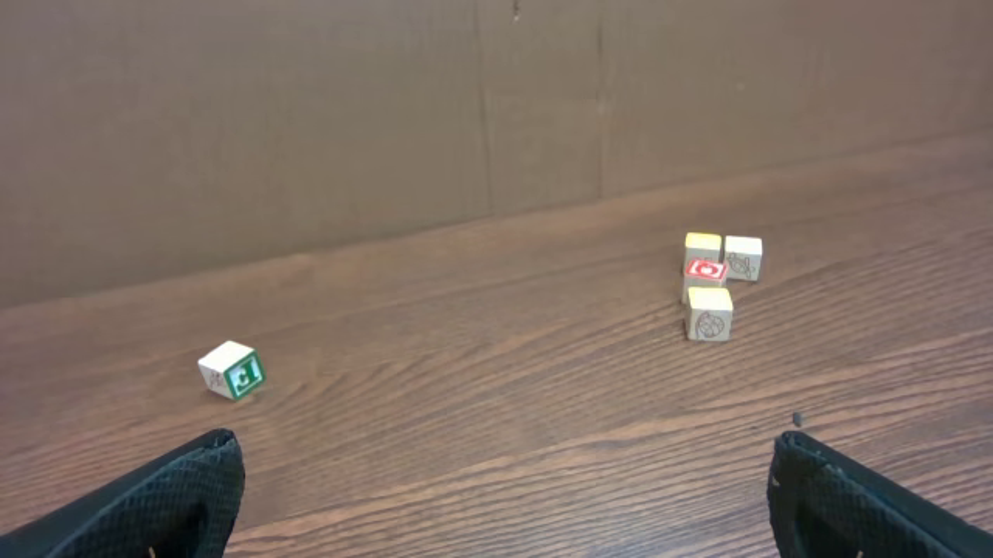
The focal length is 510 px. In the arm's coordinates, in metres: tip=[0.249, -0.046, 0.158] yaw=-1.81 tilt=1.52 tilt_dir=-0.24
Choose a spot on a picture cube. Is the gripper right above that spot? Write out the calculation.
Picture cube: pixel (233, 371)
Going straight down, the gripper lands: below the picture
Offset right in the picture ≈ -0.201 m
Offset up in the picture ≈ 0.217 m
Picture right, in the arm's axes = (cos(yaw), sin(yaw)) = (cos(-1.81), sin(-1.81)) = (-0.237, -0.972)
Picture up, in the arm's axes = (-sin(yaw), cos(yaw)) = (0.972, -0.237)
Move = offset right × picture right + offset up × picture up = -0.201 × (-0.237, -0.972) + 0.217 × (0.972, -0.237) = (0.259, 0.144) m
New position = tip + move = (0.249, -0.046) + (0.259, 0.144) = (0.508, 0.098) m
Length of the move = √(0.259² + 0.144²) = 0.296 m
Lined up (within 0.02 m)? 0.296 ≥ 0.02, so no
